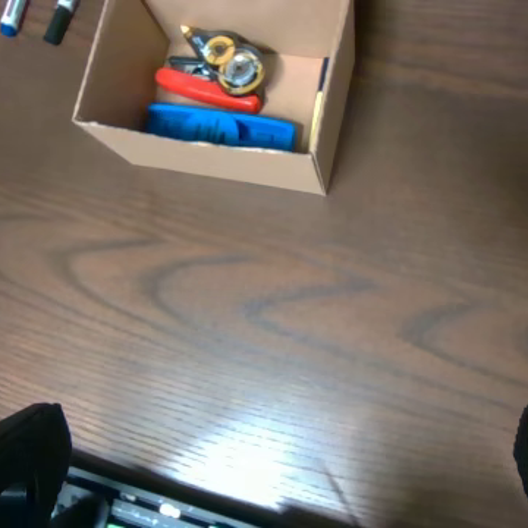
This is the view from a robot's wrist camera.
Give me the in-plane correction for aiming the gripper at the box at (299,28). right: 8 mm, up: 85 mm
In the picture from the camera on the wrist, what's the up/down difference between the blue case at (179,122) and the gripper's direction line? up: 7 mm
Determine the axial distance between the fingertips and the blue case. around 372 mm
